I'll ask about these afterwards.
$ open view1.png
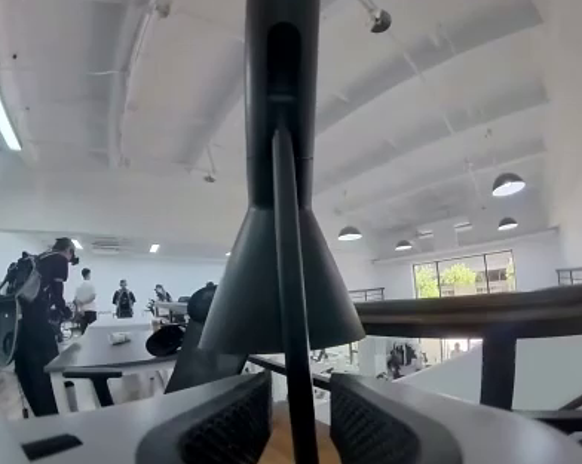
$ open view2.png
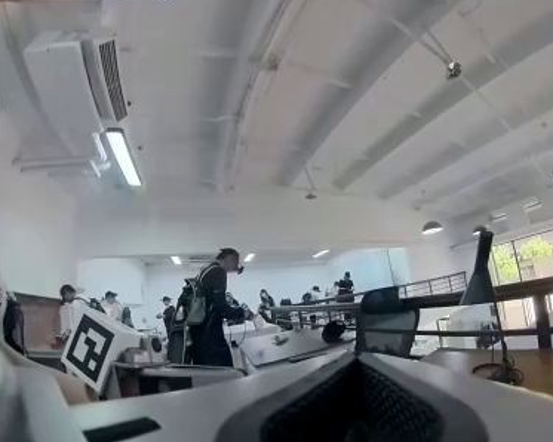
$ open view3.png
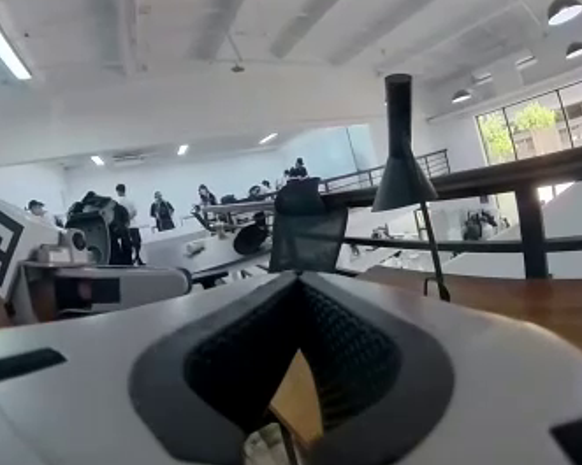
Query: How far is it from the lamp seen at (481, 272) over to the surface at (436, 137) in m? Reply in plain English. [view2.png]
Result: roughly 4.40 meters
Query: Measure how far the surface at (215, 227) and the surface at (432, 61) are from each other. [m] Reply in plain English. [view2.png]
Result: ~4.76 meters
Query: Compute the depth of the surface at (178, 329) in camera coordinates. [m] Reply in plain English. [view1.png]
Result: Approximately 1.26 meters.
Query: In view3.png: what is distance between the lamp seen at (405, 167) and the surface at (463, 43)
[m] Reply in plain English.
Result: Approximately 6.86 meters.
